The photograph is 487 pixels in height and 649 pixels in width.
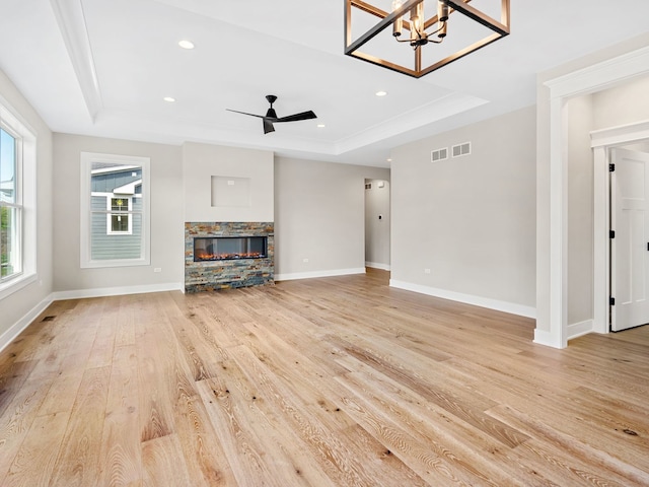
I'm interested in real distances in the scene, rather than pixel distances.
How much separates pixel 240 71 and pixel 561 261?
3922mm

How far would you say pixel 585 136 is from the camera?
372cm

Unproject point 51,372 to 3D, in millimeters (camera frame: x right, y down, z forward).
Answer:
(-2235, 1057, 2779)

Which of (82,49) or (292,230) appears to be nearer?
(82,49)

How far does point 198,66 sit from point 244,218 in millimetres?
3417

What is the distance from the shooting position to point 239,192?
271 inches

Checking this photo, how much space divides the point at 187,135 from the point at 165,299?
9.29 feet

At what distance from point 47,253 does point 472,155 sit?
6684 mm

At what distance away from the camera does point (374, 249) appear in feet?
32.4

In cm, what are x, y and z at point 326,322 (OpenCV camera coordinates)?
(2, 99, 427)

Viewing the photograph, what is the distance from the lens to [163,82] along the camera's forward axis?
13.6 ft

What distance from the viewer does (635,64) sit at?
2816 mm

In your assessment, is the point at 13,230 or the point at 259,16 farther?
the point at 13,230

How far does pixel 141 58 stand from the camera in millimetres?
3543

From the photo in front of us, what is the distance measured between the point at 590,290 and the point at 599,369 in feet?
4.33

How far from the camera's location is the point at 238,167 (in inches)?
265

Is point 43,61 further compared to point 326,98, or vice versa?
point 326,98

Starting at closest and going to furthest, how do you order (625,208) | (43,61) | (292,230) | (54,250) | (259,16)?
(259,16) < (43,61) < (625,208) < (54,250) < (292,230)

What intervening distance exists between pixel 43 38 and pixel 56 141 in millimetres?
3527

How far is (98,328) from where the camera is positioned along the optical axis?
4.04 metres

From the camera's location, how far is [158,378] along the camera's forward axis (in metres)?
2.66

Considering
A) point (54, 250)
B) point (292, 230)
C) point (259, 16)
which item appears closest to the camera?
point (259, 16)

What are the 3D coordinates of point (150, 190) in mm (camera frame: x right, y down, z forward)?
(-3218, -985, 6289)
